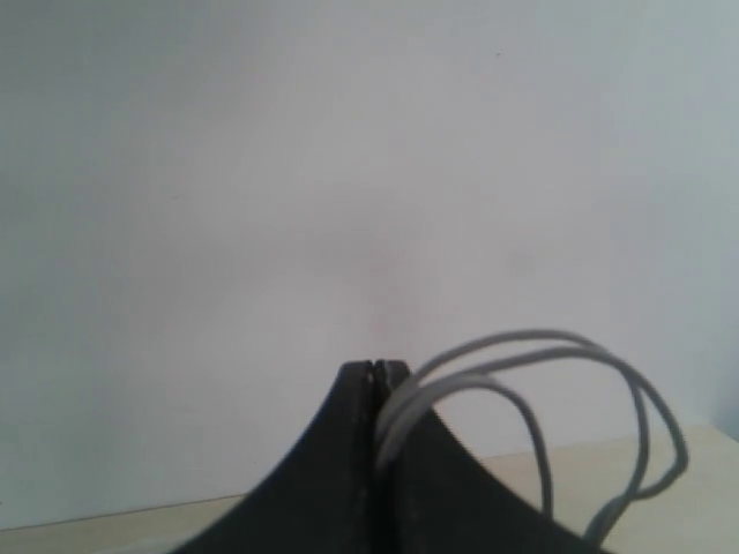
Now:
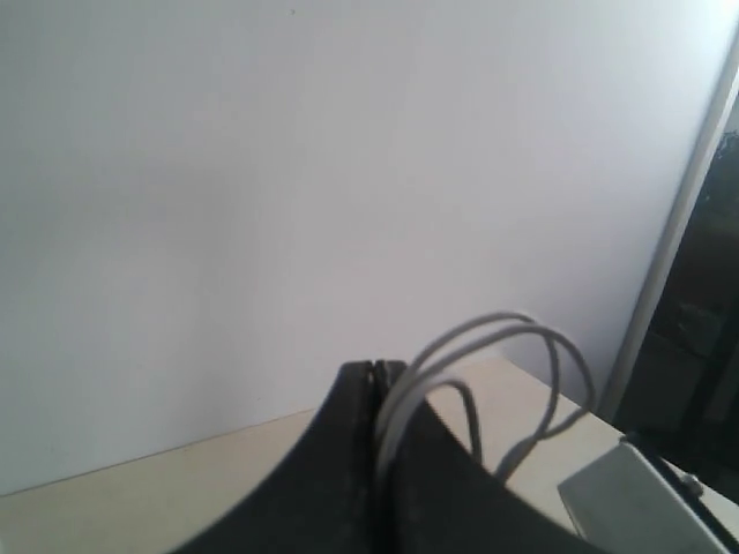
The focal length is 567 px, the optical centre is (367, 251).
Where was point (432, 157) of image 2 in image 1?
[639, 199]
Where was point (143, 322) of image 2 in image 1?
[343, 354]
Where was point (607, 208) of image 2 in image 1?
out of view
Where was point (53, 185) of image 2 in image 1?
[280, 225]
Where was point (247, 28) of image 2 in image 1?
[455, 77]
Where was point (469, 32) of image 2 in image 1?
[687, 66]
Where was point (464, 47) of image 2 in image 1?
[682, 82]
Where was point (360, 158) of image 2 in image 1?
[559, 200]
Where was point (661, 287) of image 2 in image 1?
out of view
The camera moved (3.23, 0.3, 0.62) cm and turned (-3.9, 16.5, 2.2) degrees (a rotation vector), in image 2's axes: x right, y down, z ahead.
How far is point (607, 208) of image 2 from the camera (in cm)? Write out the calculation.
Match in image 1: out of view, so can't triangulate
Depth ≈ 115.3 cm
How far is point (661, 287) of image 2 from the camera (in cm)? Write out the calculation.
Match in image 1: out of view, so can't triangulate
Depth ≈ 142.0 cm
